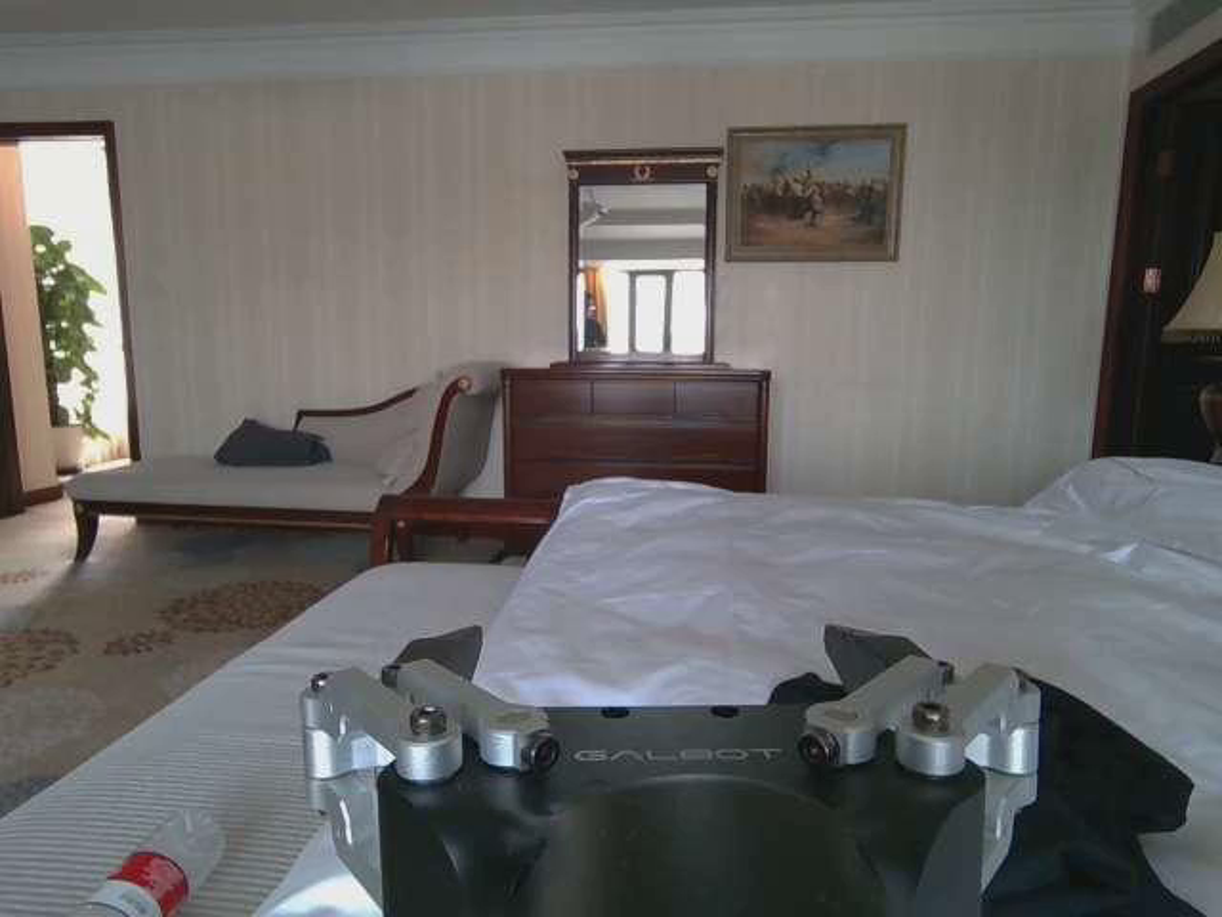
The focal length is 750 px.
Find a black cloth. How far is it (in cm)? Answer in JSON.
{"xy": [256, 444], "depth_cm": 354.7}
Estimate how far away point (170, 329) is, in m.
3.90
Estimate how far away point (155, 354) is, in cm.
392.8
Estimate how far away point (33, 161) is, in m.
4.09
